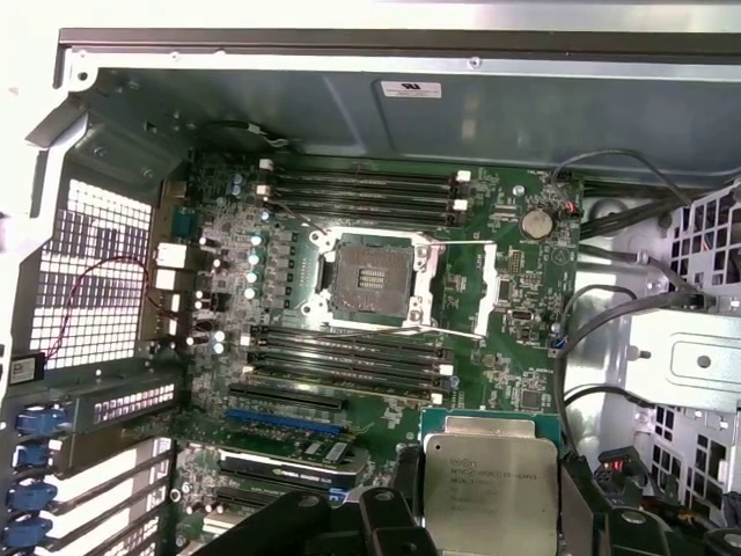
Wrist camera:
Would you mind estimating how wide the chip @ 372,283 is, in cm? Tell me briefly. The chip @ 372,283: about 5 centimeters.
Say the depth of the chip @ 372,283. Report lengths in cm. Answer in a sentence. The chip @ 372,283 sits about 30 centimeters away.
